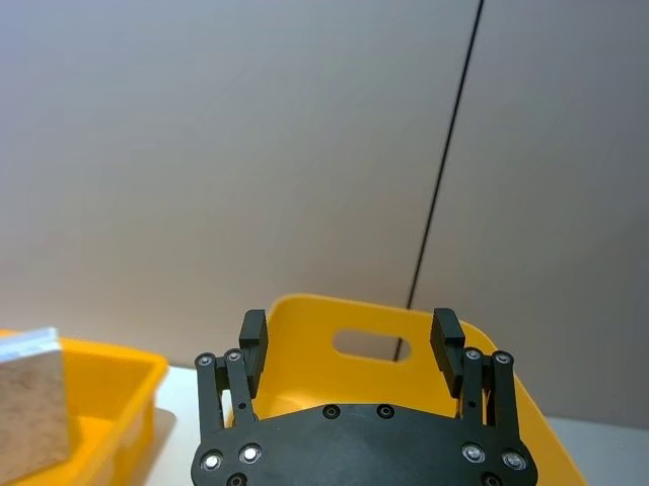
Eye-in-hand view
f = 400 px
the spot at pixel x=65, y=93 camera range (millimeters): 351
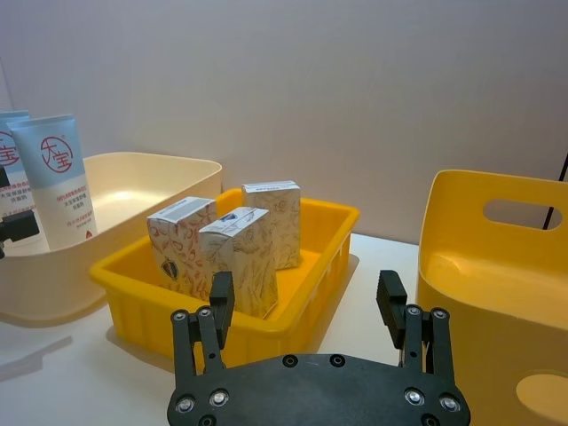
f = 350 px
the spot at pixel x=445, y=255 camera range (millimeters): 452
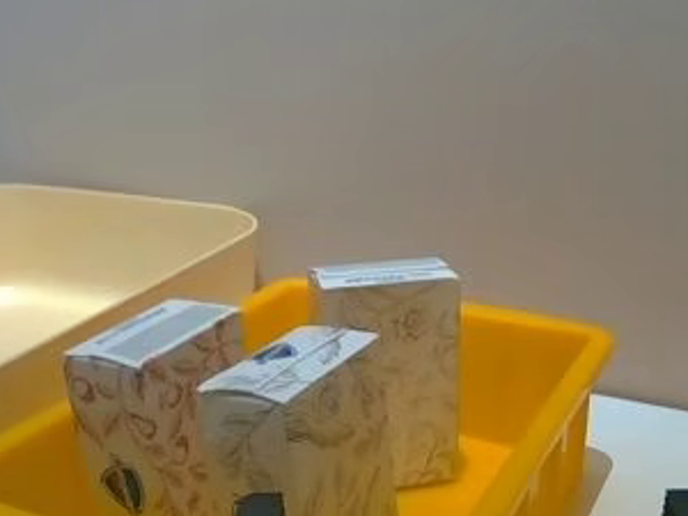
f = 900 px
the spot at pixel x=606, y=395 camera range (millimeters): 511
